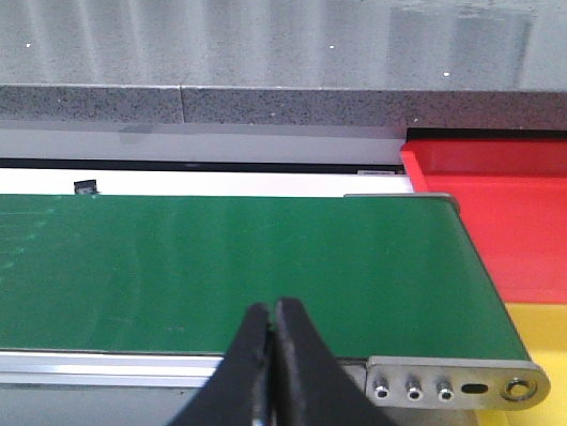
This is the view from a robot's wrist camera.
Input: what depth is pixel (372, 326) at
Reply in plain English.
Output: Pixel (372, 326) sits about 26.0cm away.
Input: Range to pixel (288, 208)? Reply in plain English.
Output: I'd estimate 35.8cm.
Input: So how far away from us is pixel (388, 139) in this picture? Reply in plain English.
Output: 54.3cm from the camera.
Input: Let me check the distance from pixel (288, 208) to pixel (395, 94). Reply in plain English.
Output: It's about 20.3cm.
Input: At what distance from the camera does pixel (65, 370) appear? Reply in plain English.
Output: Around 25.1cm.
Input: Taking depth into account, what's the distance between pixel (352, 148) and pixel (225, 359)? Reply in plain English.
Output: Straight line: 47.9cm.
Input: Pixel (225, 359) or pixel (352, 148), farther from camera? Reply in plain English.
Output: Pixel (352, 148) is further away.
